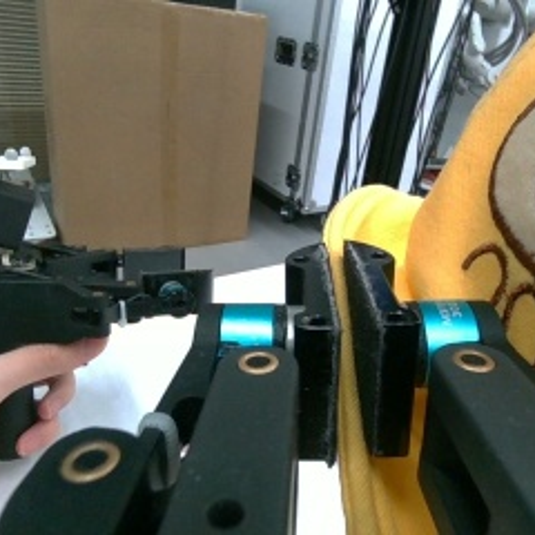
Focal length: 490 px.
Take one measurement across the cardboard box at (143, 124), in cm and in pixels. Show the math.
Actual span ~ 72.3 cm
Edges: (47, 124), (255, 124)
Apparent span = 255 - 47 = 208 px
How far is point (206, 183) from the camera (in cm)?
183.7
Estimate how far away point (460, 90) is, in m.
2.74
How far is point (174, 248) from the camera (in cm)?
31.4
